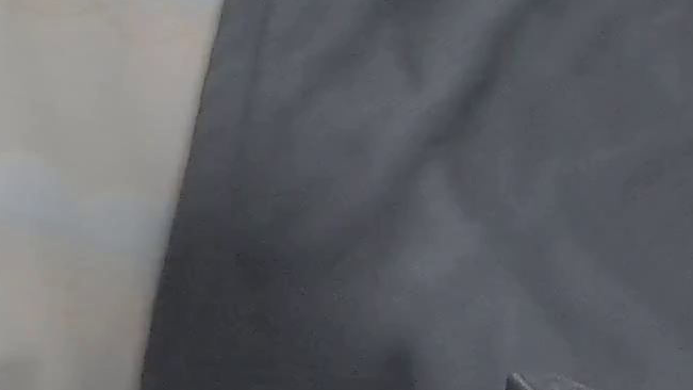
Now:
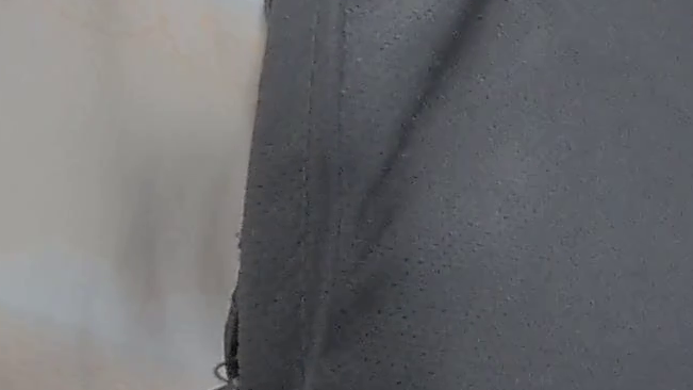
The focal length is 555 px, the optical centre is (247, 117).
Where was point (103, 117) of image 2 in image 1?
out of view
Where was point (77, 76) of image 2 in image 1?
[49, 358]
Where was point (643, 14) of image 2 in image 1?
[570, 189]
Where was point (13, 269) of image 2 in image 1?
out of view
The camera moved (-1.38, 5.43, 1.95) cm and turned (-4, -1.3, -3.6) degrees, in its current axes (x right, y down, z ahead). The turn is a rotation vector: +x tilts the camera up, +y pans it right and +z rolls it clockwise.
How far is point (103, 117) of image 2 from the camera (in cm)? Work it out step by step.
In image 1: out of view, so can't triangulate
Estimated depth ≈ 10.8 cm
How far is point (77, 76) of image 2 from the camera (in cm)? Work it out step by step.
In image 1: (49, 358)
Lens distortion: too large to triangulate
Estimated depth ≈ 10.8 cm
